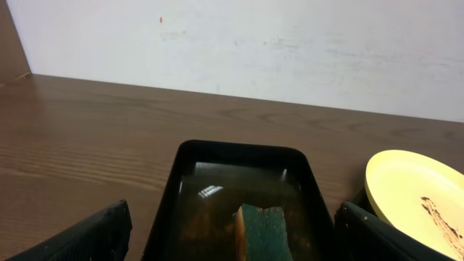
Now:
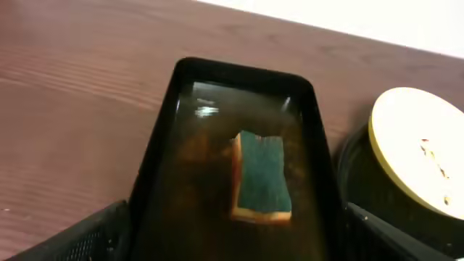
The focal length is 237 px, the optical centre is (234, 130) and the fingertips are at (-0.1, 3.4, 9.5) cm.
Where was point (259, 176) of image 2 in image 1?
[263, 249]
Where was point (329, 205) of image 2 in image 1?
out of view
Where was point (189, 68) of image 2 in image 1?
[191, 150]
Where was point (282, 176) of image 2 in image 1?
[286, 247]
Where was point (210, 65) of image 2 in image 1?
[210, 146]
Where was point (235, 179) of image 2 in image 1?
[240, 254]
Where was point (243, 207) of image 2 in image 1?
out of view
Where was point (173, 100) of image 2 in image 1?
[177, 180]
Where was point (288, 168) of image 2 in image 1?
[293, 239]
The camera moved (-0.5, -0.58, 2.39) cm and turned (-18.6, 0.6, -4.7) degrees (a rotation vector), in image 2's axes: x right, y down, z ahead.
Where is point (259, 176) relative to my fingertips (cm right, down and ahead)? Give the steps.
Match in image 1: (263, 249)
Lens distortion: small, but the parallax is too slight for a reliable depth
Estimated depth: about 23.4 cm
Right of the camera = (x - centre x) * depth / focal length = (259 - 234) * 23.4 / 237 = 2.5 cm
Down from the camera = (y - centre y) * depth / focal length = (176 - 130) * 23.4 / 237 = 4.5 cm
Offset = (right, down, depth) - fingertips = (2.5, 4.5, 23.4) - (-0.1, 3.4, 9.5) = (2.6, 1.1, 13.9) cm
Between the fingers? no
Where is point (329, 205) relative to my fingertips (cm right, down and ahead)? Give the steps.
Match in image 1: out of view, so can't triangulate
Estimated depth: about 24.5 cm
Right of the camera: about 10.0 cm
Down from the camera: about 7.8 cm
Offset = (right, down, depth) - fingertips = (10.0, 7.8, 24.5) - (-0.1, 3.4, 9.5) = (10.1, 4.4, 15.0) cm
Between the fingers? no
